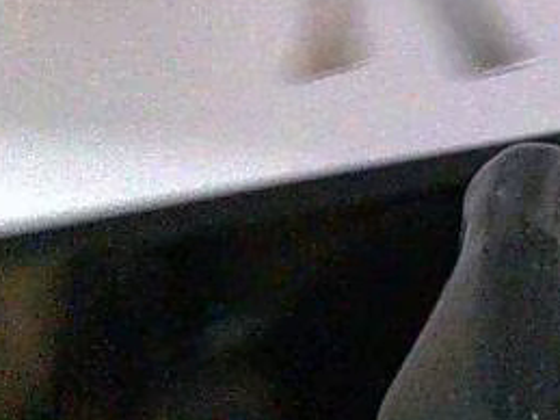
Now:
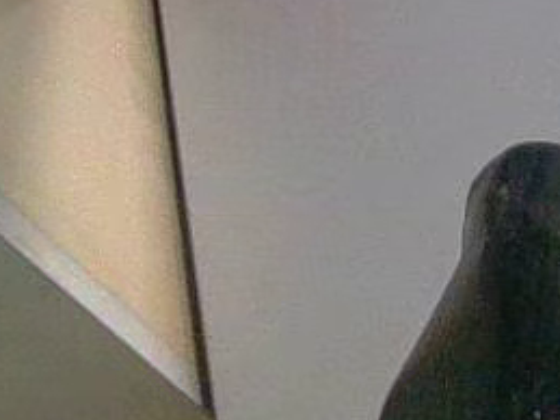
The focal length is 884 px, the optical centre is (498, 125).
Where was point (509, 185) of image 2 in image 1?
on the gripper
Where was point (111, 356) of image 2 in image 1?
out of view
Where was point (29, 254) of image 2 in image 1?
out of view
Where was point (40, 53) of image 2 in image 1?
out of view
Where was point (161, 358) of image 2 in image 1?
out of view
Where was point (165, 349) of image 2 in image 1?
out of view
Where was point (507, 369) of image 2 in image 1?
on the gripper
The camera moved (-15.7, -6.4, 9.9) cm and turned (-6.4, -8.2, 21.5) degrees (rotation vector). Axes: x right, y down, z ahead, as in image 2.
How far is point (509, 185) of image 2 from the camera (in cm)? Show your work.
In image 1: it moves with the camera, so can't triangulate
Depth ≈ 8.5 cm
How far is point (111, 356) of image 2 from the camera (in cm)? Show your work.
In image 1: out of view, so can't triangulate
Depth ≈ 29.7 cm
